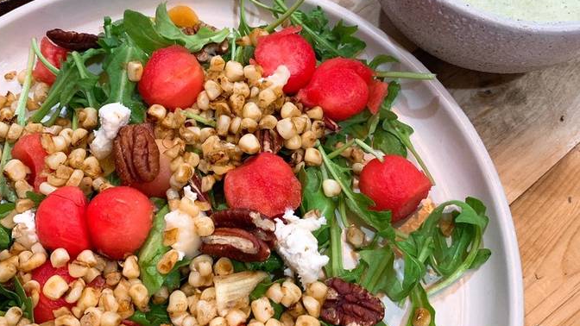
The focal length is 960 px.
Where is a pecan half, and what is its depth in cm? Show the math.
Location: (235, 245)
Endpoints: (202, 240), (269, 250)
Span in pixels = √((269 − 202)² + (250 − 240)²) = 68 px
Real span ≈ 2.7 cm
Distance from the camera = focal length × real span / span in pixels = 960 × 2.7 / 68 = 38.1 cm
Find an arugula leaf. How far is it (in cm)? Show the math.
Location: (154, 253)
Endpoints: (148, 293), (161, 208)
Span in pixels = √((161 − 148)² + (293 − 208)²) = 86 px
Real span ≈ 3.4 cm
Distance from the camera = focal length × real span / span in pixels = 960 × 3.4 / 86 = 38.0 cm
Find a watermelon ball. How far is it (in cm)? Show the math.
Location: (263, 185)
Endpoints: (224, 182), (300, 189)
Span in pixels = √((300 − 224)² + (189 − 182)²) = 76 px
Real span ≈ 3.1 cm
Distance from the camera = focal length × real span / span in pixels = 960 × 3.1 / 76 = 39.2 cm
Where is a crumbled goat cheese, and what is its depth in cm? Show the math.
Location: (300, 246)
Endpoints: (288, 210), (312, 282)
Span in pixels = √((312 − 288)² + (282 − 210)²) = 76 px
Real span ≈ 3.0 cm
Distance from the camera = focal length × real span / span in pixels = 960 × 3.0 / 76 = 37.9 cm
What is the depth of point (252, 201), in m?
0.392
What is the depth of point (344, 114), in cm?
42.2
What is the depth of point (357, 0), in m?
0.493
